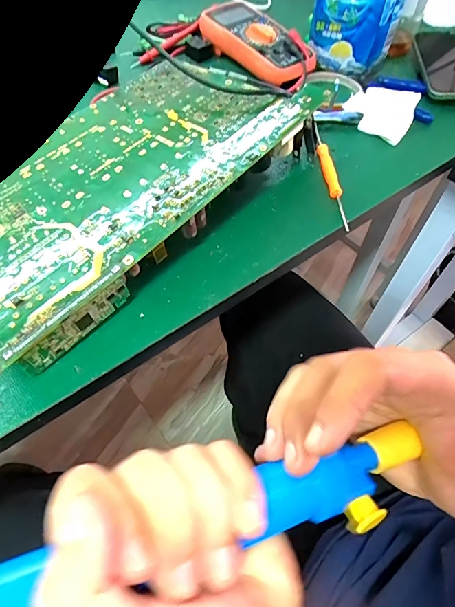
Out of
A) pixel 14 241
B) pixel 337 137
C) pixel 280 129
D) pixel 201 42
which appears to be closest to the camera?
pixel 14 241

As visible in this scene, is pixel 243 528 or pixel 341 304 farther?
pixel 341 304

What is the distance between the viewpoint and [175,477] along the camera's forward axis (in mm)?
145

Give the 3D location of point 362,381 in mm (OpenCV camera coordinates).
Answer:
(55, 32, 158)

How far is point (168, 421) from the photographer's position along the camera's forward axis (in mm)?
1040

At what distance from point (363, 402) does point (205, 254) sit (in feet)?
0.717

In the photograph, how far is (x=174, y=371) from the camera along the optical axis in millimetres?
1121

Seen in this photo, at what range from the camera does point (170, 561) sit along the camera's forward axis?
0.130 m

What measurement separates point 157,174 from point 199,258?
7.9 centimetres

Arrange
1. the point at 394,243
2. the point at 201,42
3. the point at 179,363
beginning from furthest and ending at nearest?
1. the point at 394,243
2. the point at 179,363
3. the point at 201,42

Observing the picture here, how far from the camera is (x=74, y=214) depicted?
313 millimetres

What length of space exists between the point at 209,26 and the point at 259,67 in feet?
0.355

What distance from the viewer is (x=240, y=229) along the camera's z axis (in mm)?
365

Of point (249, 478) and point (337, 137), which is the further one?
point (337, 137)

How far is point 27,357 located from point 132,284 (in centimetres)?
9.4

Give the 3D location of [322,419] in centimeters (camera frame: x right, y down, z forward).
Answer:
(3.8, 4.6, 15.6)

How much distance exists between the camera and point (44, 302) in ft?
0.881

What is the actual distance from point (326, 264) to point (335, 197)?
2.847 feet

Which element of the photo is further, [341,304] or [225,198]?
[341,304]

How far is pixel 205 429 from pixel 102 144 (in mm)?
826

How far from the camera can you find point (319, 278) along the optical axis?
1.244m

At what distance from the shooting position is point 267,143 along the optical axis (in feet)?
1.121

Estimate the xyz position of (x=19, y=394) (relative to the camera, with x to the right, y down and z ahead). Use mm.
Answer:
(-143, 62, 270)
